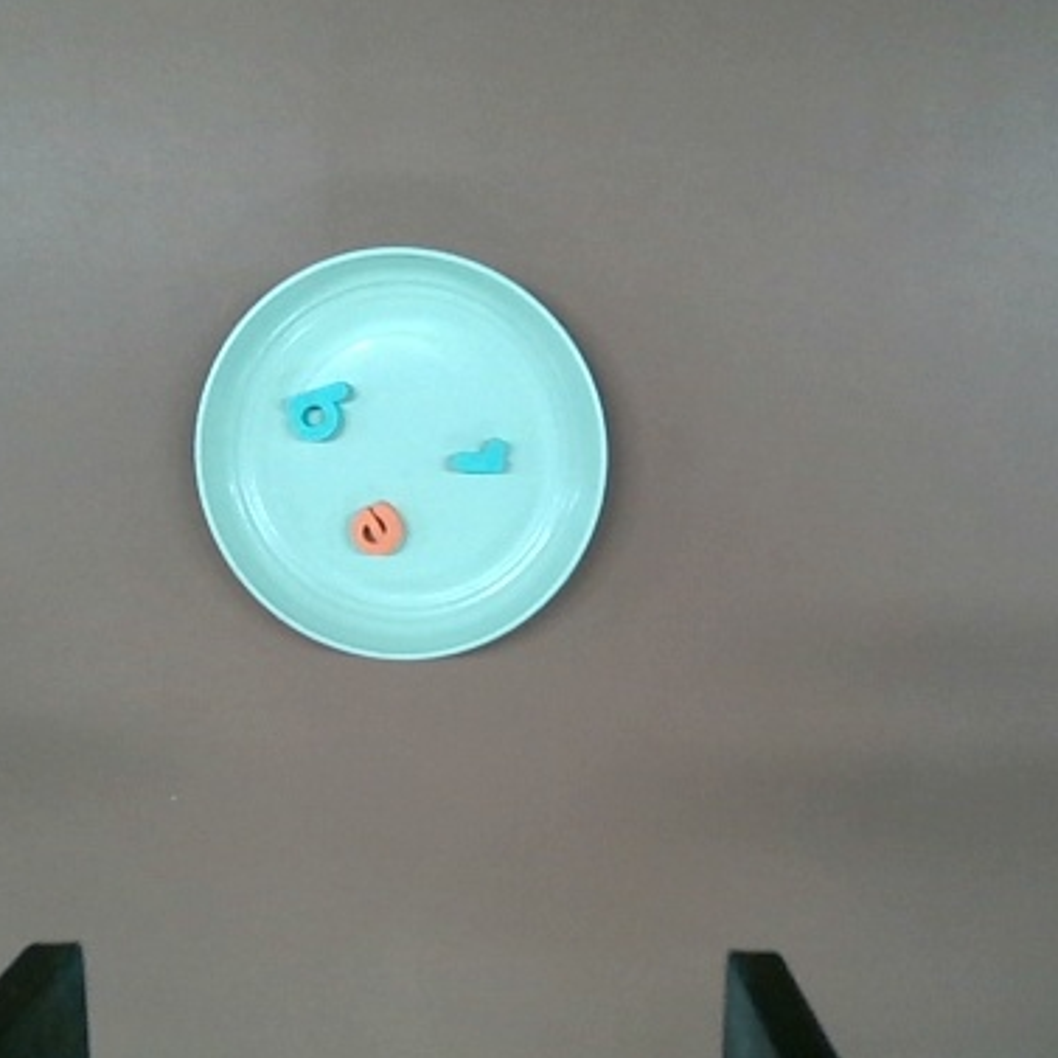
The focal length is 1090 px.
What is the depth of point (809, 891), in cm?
58.2
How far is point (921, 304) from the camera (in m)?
0.524
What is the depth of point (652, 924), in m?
0.590
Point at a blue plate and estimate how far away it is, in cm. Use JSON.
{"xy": [453, 357], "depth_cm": 53.2}
